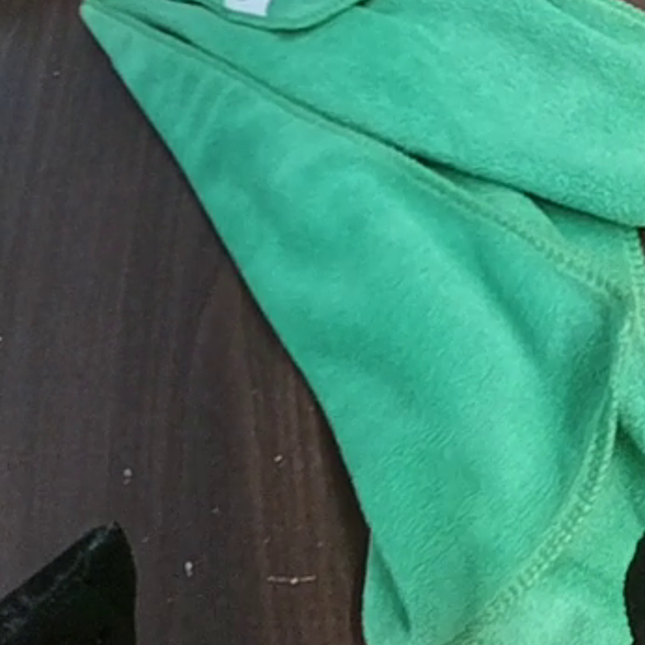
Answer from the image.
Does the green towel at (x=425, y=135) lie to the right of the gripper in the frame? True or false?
True
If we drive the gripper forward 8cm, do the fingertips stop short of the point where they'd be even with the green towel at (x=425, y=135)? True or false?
True
